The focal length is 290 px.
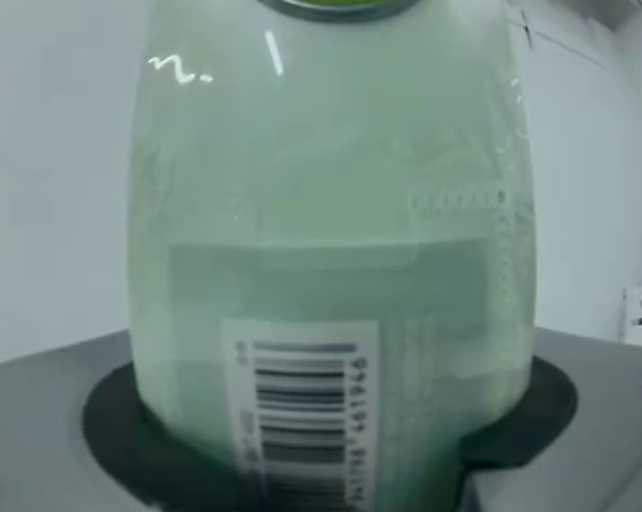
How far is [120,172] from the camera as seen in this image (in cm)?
77.4

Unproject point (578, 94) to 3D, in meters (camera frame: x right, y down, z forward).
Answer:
(1.491, -0.811, 1.110)

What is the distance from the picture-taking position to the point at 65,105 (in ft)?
2.294

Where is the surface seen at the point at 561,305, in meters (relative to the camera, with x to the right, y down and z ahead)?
(1.101, 0.301, 1.152)

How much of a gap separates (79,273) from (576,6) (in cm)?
323.3

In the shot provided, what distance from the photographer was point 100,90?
2.351ft

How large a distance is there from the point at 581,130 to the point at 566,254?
707mm

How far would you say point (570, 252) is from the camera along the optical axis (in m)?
1.141

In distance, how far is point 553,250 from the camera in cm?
111.3

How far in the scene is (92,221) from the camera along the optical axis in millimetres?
777

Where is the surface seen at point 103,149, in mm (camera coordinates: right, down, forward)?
(-702, -295, 752)

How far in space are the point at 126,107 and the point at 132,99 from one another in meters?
0.032

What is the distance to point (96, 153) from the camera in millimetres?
748

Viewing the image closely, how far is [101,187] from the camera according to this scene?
2.521 feet

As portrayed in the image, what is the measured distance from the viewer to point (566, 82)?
108.6 centimetres

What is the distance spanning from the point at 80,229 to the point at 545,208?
5.886ft
